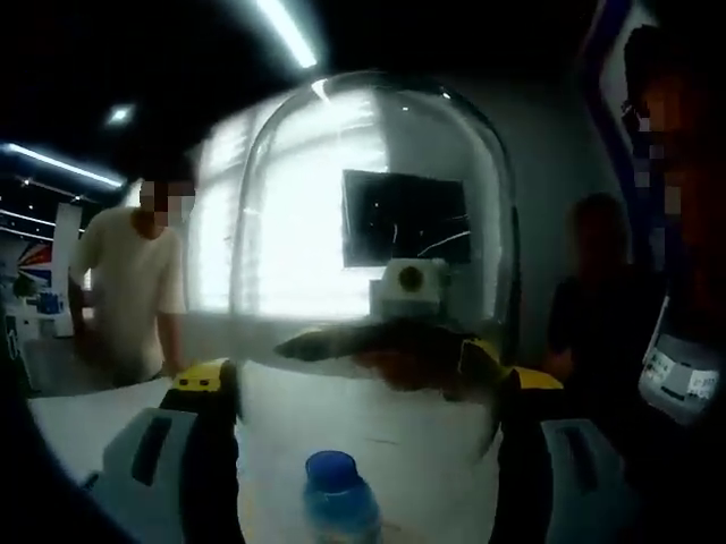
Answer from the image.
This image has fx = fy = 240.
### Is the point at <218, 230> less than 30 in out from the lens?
no

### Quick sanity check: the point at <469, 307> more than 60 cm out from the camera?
yes

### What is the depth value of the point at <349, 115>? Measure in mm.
1497 mm

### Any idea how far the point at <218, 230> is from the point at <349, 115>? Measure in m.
1.390 m

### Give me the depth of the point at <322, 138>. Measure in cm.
153.1 cm

